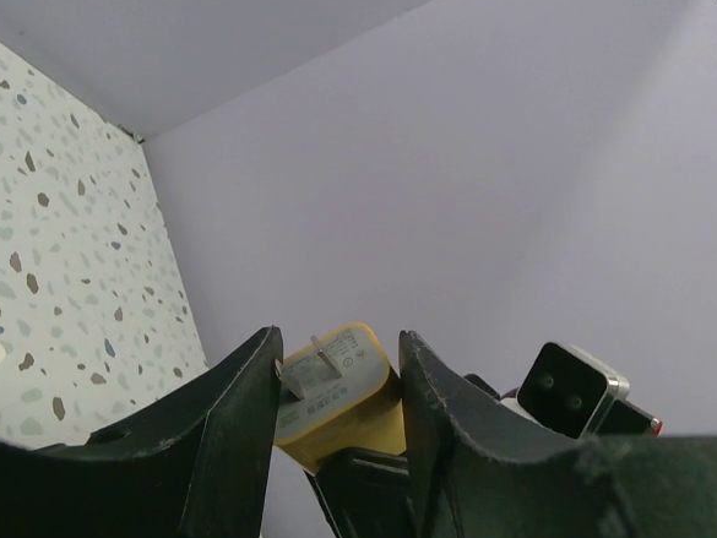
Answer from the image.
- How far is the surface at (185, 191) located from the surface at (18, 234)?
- 380 mm
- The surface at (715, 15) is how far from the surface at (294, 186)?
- 713 mm
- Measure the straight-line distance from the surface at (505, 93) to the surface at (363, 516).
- 743 mm
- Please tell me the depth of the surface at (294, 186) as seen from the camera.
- 786 mm
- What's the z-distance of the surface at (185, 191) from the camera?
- 818 mm
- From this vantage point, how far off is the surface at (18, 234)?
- 453 mm
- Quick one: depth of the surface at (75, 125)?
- 629 mm
